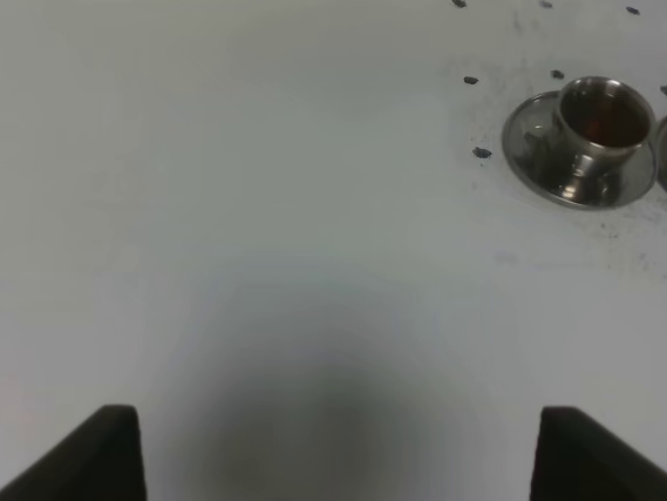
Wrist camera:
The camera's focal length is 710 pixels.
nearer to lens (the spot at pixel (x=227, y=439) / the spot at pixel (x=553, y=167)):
the spot at pixel (x=227, y=439)
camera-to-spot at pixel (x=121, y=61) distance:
0.45 metres
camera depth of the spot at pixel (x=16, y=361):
0.34 metres
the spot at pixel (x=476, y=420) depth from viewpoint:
0.35 metres
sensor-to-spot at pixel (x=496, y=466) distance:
0.34 metres
